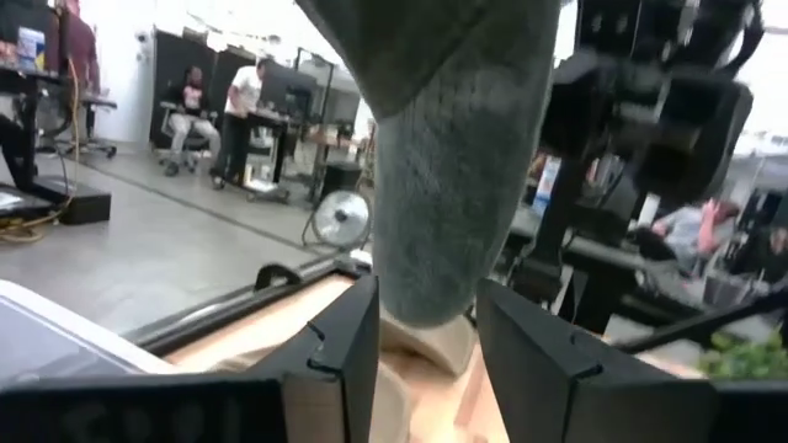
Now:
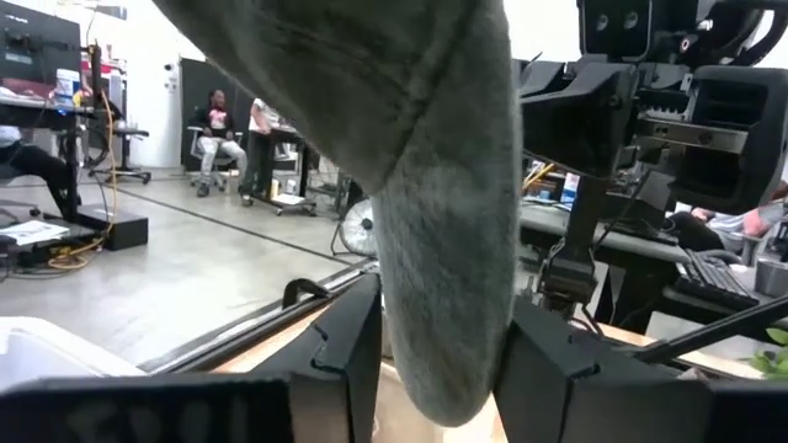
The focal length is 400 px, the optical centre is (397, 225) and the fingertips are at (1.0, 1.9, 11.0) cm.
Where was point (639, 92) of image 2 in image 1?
[616, 87]
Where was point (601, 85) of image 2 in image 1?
[585, 75]
